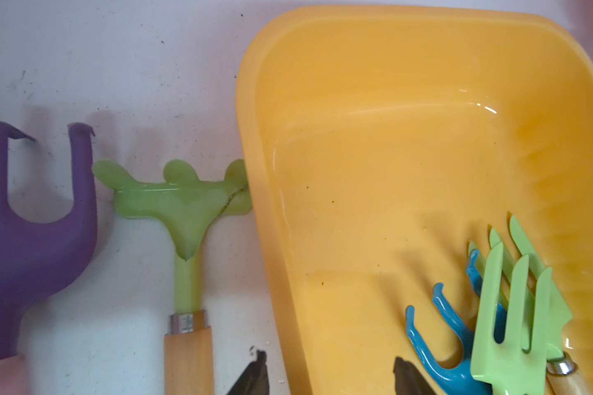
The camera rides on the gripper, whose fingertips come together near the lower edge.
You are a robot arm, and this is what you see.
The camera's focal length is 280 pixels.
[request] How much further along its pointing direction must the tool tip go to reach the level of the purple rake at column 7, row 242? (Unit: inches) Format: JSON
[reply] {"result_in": 1.7}
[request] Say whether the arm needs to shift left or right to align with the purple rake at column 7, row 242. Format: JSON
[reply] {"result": "left"}
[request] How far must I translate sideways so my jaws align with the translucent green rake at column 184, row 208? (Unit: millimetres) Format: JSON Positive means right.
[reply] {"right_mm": -81}
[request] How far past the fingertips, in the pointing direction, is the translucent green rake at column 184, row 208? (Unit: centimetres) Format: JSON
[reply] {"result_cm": 8.0}
